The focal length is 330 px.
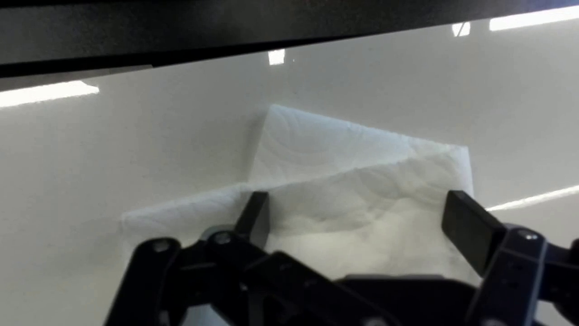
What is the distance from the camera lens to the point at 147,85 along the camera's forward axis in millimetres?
164

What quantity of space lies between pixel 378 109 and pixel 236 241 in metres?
0.108

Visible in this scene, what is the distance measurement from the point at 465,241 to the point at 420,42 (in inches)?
4.44

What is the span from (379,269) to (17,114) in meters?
0.185

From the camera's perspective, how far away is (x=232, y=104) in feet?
0.550

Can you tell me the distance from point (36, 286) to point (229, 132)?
0.106m

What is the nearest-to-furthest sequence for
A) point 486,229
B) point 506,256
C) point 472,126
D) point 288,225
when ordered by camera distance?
point 506,256, point 486,229, point 288,225, point 472,126

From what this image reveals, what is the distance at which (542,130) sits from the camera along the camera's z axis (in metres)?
0.189

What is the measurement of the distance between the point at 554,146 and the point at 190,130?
200 mm

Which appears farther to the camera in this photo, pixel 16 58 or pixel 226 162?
pixel 16 58

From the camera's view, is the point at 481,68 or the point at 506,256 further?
the point at 481,68

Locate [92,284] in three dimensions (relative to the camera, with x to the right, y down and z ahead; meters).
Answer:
(-0.087, 0.052, 0.145)

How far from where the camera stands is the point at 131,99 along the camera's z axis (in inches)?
6.37

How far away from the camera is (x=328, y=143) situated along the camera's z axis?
6.61 inches

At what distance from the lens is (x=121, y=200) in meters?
0.153

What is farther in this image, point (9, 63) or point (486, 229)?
point (9, 63)

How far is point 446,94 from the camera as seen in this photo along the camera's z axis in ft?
0.606

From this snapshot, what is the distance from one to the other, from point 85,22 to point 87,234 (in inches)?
5.33

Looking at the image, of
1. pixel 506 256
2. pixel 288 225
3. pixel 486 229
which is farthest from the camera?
pixel 288 225

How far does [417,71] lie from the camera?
0.185m

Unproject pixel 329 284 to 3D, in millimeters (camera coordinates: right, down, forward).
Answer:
(10, 30, 84)

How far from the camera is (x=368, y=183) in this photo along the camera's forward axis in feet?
0.543

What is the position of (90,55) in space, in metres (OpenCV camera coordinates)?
(-0.121, -0.066, 0.200)
